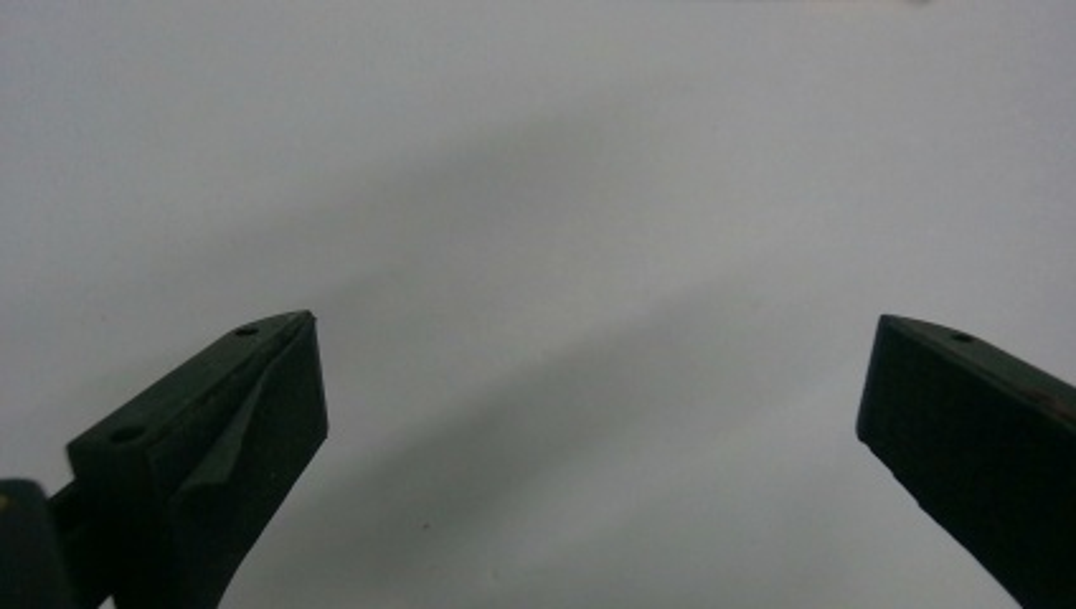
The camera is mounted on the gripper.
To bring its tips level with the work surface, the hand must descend 3 centimetres.
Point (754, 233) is 0 centimetres above the work surface.
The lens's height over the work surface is 14 centimetres.
